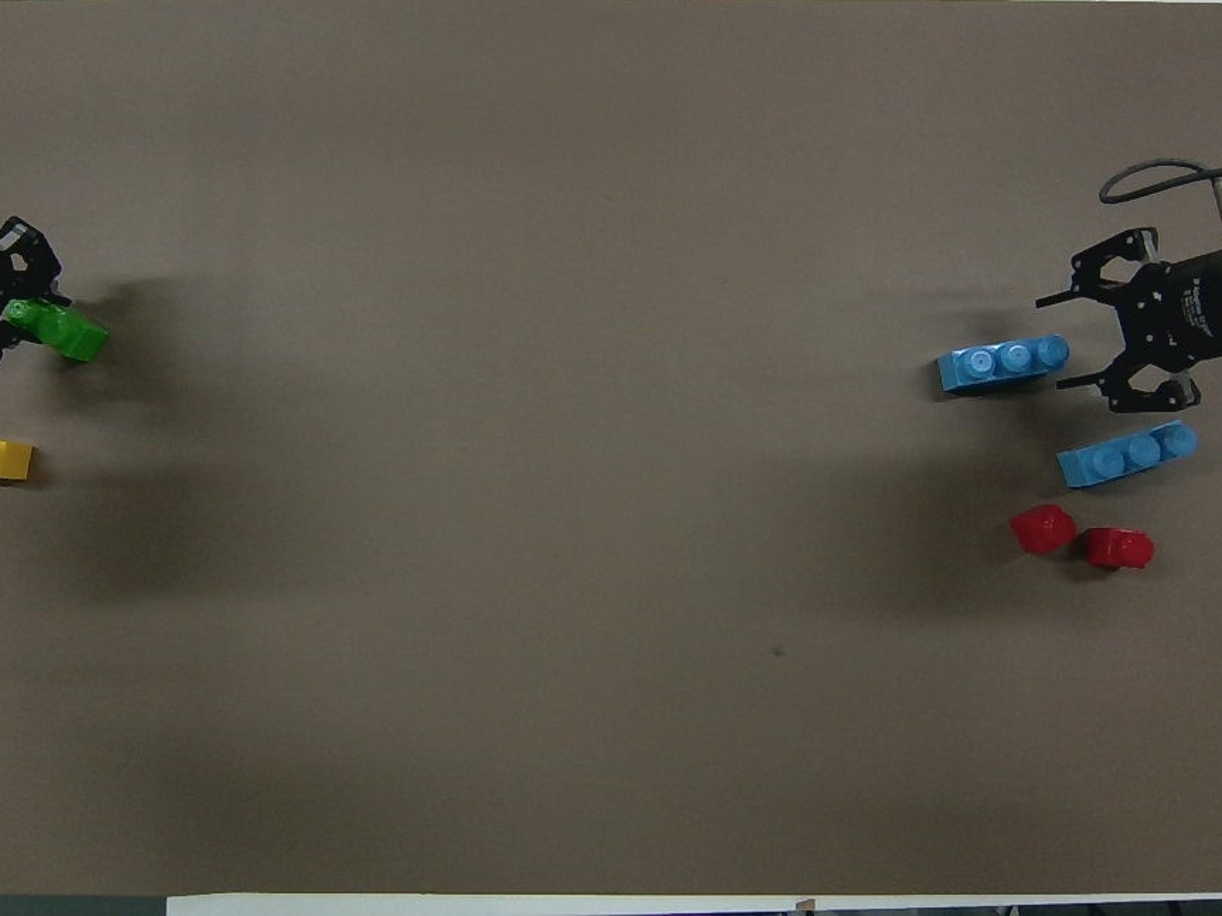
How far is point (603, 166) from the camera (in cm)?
88.3
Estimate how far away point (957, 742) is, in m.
0.823
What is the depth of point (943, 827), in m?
0.815
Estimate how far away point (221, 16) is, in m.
0.892
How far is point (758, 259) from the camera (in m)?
0.876
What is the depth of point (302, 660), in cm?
83.7
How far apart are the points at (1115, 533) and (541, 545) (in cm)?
48.1
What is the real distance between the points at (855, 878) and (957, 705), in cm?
16.8
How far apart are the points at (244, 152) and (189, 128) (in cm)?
5.5
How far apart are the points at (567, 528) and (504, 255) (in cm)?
25.2
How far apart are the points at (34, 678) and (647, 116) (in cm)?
72.4
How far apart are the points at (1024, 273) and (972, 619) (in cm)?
31.1
